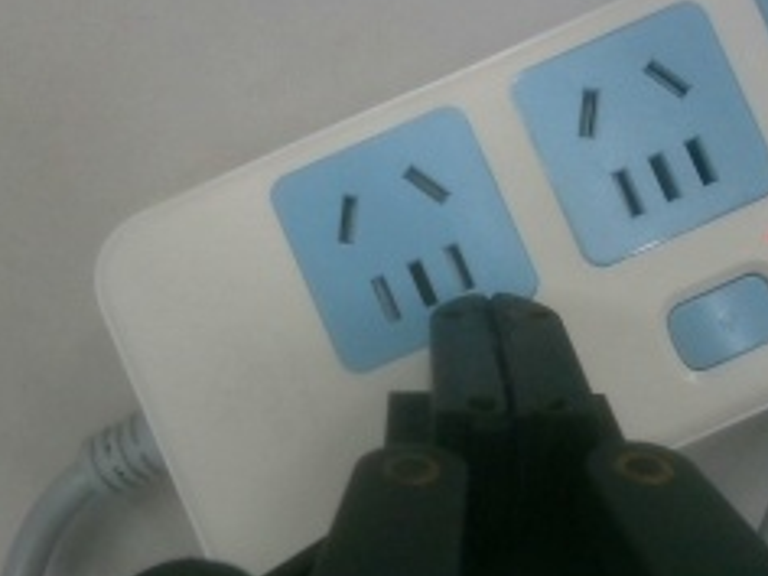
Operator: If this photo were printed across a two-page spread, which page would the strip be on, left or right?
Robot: left
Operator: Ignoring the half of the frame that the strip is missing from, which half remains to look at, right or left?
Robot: left
